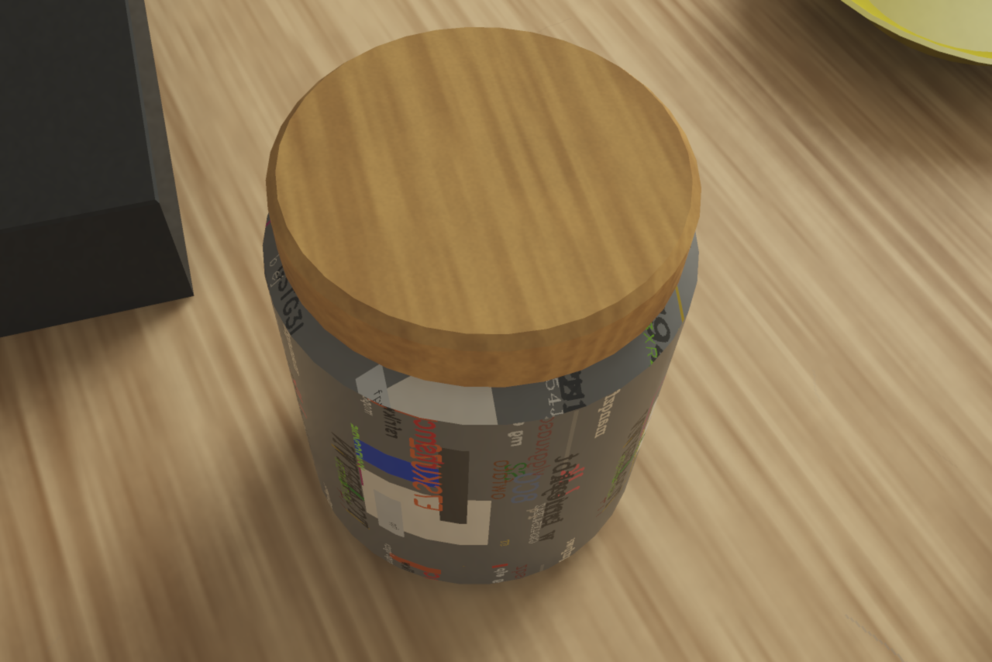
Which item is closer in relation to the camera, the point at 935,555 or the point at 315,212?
the point at 315,212

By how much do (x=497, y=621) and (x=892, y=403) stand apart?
12.8 centimetres

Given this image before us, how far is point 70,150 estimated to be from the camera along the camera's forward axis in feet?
0.841

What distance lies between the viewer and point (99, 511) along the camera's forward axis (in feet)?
0.803

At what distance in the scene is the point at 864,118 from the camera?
13.26 inches

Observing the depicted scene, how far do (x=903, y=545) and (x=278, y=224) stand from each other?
0.181m

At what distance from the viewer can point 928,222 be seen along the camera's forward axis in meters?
0.311

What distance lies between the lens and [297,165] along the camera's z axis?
170 millimetres

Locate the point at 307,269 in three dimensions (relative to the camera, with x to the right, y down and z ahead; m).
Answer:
(-0.031, -0.010, 0.159)

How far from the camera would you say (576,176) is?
0.563ft

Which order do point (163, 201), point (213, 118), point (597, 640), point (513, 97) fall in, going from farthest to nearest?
point (213, 118)
point (163, 201)
point (597, 640)
point (513, 97)

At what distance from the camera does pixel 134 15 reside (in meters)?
0.302

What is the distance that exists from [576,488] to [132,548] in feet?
0.381

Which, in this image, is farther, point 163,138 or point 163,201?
point 163,138

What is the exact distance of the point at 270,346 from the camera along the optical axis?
27.5 cm

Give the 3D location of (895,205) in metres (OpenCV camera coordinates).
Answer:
(0.130, -0.041, 0.314)

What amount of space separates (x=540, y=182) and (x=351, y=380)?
0.048m
